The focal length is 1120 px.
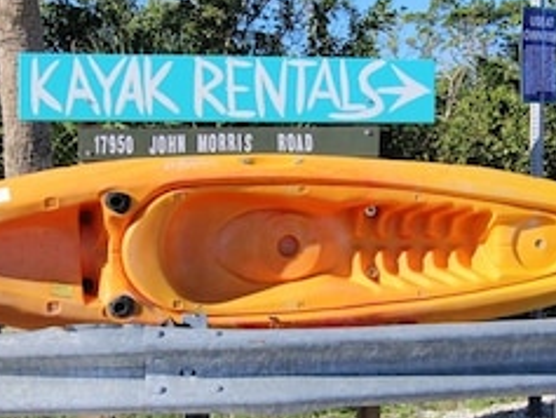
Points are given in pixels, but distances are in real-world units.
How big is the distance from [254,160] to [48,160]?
2.78 m

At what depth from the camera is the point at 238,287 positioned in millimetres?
6180

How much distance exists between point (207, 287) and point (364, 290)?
86cm

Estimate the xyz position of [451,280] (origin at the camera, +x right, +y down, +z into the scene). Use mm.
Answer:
(972, 401, 6272)

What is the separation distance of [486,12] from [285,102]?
23.2m

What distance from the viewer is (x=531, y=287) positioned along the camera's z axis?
20.2ft

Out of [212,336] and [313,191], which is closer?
[212,336]

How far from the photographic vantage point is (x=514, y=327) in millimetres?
4975

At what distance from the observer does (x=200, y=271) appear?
616 cm

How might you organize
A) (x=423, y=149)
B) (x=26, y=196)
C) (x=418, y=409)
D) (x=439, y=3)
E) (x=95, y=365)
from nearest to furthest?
(x=95, y=365) → (x=26, y=196) → (x=418, y=409) → (x=423, y=149) → (x=439, y=3)

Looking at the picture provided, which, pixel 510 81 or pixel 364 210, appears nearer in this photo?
pixel 364 210

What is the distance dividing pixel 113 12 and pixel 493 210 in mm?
6565

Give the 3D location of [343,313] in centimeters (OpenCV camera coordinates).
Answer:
(35, 56, 599)

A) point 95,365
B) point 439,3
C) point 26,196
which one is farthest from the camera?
point 439,3

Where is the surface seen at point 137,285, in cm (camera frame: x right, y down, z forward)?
(-75, 41, 592)

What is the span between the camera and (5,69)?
27.7 ft

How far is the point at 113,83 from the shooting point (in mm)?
6230

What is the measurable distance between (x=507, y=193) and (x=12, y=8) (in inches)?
166

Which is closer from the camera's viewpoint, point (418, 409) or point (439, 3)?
point (418, 409)

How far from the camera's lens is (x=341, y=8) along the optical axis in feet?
39.4

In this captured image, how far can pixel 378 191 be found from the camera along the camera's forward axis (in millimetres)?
6153

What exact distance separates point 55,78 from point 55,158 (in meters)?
3.10

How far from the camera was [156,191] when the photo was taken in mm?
5924
